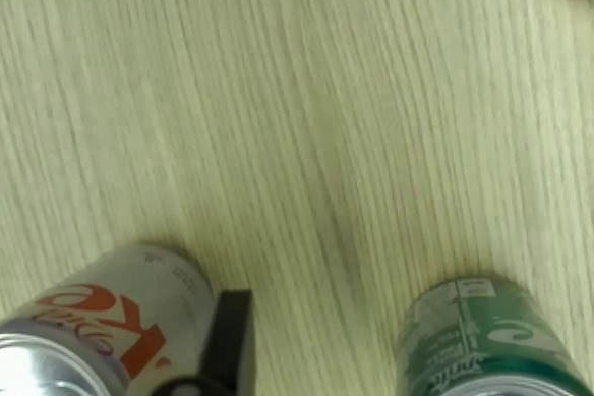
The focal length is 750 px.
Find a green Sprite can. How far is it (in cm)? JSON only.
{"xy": [501, 383], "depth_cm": 18.0}
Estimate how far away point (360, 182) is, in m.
0.28
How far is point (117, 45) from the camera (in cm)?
28.1
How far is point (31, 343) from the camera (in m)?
0.19
